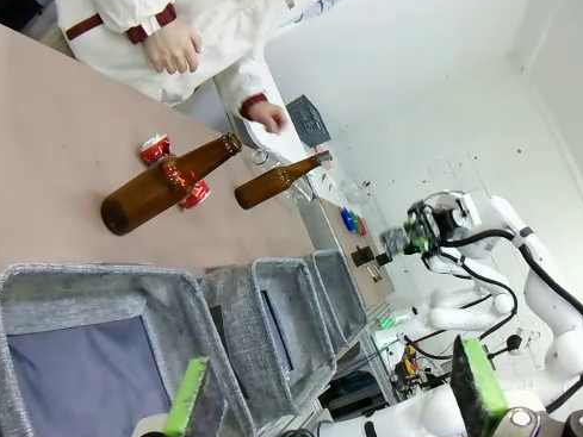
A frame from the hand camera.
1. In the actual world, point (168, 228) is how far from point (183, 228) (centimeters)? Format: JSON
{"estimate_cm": 4.1}
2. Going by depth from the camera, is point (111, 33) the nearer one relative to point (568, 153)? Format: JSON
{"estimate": true}
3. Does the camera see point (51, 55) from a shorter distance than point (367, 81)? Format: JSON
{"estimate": true}
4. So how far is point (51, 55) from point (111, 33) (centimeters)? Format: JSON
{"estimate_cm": 20.6}
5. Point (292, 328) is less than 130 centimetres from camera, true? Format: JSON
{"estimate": true}
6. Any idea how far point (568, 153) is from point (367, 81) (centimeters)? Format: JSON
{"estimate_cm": 178.2}
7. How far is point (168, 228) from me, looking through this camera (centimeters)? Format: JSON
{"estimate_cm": 62.8}
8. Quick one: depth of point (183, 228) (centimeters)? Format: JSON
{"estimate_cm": 66.7}
